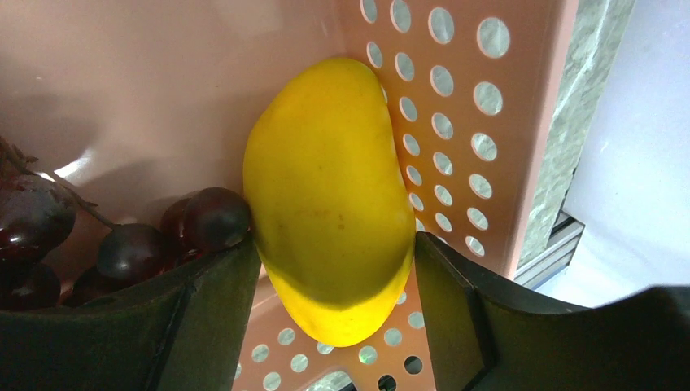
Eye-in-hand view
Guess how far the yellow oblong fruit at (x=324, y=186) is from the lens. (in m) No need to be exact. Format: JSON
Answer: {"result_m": 0.11}
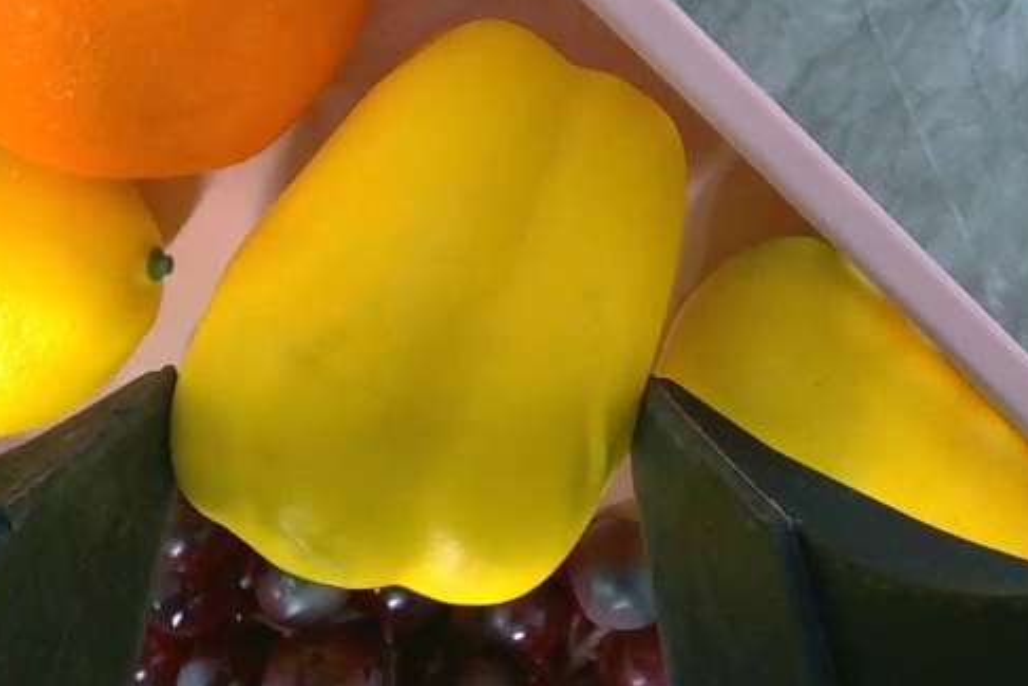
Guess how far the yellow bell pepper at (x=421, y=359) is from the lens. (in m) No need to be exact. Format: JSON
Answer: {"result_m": 0.12}
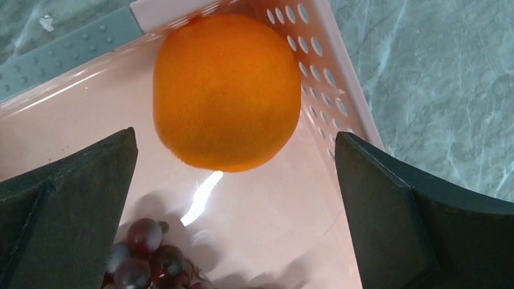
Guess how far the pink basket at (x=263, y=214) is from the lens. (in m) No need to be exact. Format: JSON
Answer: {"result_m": 0.24}
